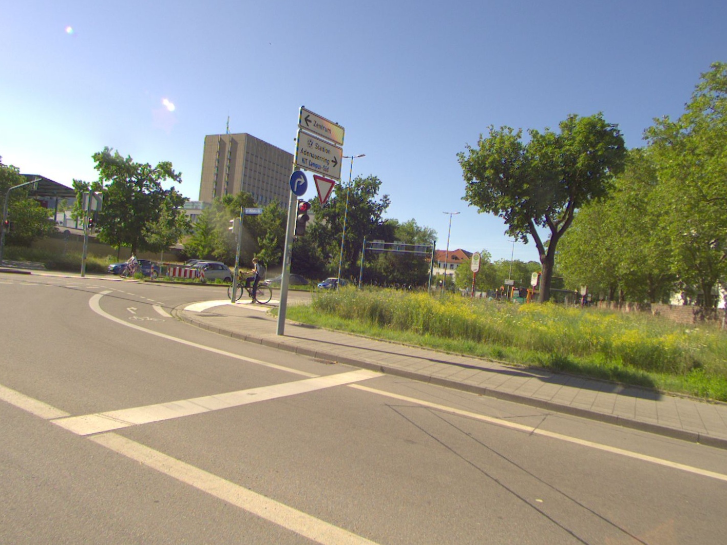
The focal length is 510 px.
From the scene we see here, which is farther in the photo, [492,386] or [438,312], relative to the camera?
[438,312]

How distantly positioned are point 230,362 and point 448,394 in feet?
12.3

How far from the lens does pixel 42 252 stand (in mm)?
44448

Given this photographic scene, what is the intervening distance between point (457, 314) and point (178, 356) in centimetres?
801

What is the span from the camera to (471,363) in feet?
36.7

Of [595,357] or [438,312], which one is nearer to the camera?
[595,357]

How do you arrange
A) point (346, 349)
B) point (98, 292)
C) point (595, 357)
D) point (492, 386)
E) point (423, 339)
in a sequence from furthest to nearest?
point (98, 292) → point (423, 339) → point (595, 357) → point (346, 349) → point (492, 386)

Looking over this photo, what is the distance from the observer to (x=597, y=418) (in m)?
7.90

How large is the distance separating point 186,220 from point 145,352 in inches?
2090

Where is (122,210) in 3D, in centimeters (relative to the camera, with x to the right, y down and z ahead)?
(-2384, -594, 4922)

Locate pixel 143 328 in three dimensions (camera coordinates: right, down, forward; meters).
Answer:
(-5.01, 1.22, 11.26)

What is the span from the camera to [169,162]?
54418 mm

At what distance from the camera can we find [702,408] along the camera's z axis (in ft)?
29.7

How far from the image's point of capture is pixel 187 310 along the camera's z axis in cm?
1567

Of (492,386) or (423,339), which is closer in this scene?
(492,386)

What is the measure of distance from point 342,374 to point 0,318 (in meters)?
7.04

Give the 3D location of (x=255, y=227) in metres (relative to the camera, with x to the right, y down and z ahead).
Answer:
(-14.99, -6.03, 69.83)

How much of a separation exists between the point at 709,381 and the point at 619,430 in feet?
15.5

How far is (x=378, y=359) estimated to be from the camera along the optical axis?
1031 cm

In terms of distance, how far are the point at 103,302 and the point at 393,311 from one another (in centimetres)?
886

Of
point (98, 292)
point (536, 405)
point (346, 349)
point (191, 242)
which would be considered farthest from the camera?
point (191, 242)

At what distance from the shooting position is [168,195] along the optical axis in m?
53.1

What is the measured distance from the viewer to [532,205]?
25.2m
